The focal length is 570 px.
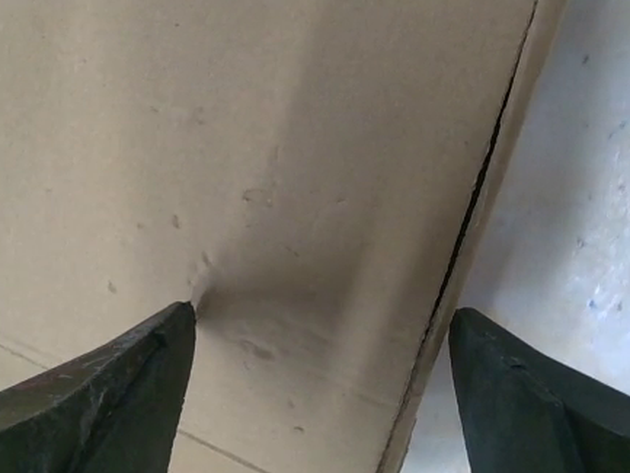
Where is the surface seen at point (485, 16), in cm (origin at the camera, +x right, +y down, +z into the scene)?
(3.7, -4.8, 12.2)

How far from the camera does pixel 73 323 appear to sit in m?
0.176

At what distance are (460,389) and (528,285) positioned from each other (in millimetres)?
65

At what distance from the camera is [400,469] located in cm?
23.2

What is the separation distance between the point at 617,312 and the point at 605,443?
0.127 metres

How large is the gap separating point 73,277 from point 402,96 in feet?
0.360

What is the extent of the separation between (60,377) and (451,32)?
0.104m

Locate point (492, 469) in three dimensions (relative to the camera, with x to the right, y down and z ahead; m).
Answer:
(0.034, 0.045, 0.108)

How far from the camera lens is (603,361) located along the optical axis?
184 millimetres

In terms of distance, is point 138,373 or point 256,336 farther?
point 256,336

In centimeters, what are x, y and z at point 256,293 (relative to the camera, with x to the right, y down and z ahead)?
(-1.6, 1.5, 15.4)

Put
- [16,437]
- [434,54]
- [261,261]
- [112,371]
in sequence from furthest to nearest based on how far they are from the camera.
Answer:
[261,261] → [434,54] → [112,371] → [16,437]

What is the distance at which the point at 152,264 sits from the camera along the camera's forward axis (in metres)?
0.161

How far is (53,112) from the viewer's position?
15.9cm

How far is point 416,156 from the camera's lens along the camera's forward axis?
0.439ft

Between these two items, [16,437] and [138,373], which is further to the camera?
[138,373]

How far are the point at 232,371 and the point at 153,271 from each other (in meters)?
0.036

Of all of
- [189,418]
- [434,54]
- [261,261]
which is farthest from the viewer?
[189,418]

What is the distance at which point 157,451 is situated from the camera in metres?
0.118

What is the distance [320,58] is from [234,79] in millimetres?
22

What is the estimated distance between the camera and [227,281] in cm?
15.5

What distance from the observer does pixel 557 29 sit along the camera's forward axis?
0.155m

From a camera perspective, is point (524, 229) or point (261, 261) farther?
point (524, 229)
